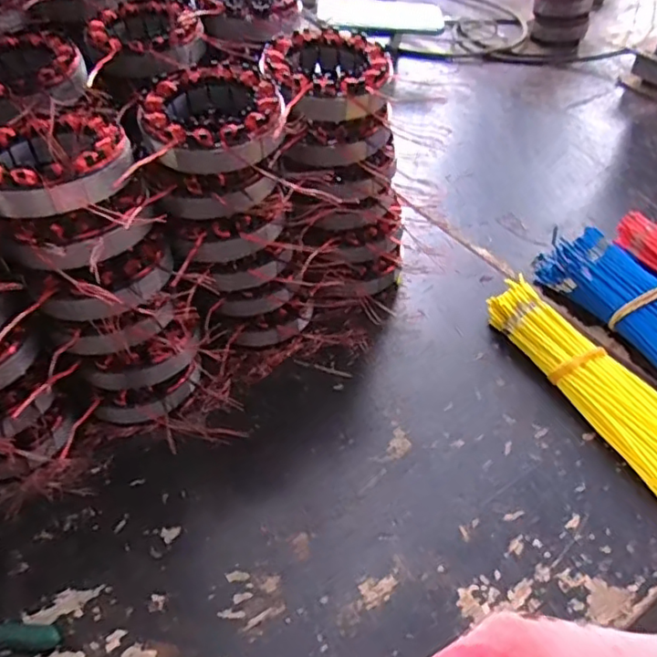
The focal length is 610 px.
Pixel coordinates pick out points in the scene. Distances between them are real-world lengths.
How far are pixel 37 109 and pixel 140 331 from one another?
154 millimetres

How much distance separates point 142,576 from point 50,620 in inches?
2.03

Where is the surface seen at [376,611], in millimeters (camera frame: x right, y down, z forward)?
(27, 159, 340)

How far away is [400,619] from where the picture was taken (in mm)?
337

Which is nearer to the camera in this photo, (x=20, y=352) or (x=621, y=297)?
(x=20, y=352)

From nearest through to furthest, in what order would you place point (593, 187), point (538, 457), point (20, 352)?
1. point (20, 352)
2. point (538, 457)
3. point (593, 187)

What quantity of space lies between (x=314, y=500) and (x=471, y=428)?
12.4 cm

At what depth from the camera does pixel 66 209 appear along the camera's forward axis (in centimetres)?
32.2

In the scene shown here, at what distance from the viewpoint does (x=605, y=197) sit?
63.9 cm

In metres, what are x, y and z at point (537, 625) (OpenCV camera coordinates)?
(0.089, 0.127, 0.260)

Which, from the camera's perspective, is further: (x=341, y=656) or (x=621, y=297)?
(x=621, y=297)

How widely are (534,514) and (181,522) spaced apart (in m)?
0.221

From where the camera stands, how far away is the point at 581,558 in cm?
36.2

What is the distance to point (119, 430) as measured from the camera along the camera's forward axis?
1.397 ft

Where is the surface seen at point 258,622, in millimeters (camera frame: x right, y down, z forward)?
(-39, 163, 336)

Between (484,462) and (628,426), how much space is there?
0.327 feet

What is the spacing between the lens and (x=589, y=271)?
0.502 m

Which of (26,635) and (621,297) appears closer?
(26,635)

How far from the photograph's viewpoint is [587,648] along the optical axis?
0.803 ft

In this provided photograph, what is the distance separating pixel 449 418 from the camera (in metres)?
0.438

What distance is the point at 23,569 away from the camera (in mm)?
356

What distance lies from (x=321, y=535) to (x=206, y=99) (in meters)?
0.289

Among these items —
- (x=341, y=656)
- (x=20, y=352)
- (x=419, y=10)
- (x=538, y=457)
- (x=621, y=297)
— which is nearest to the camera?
(x=341, y=656)
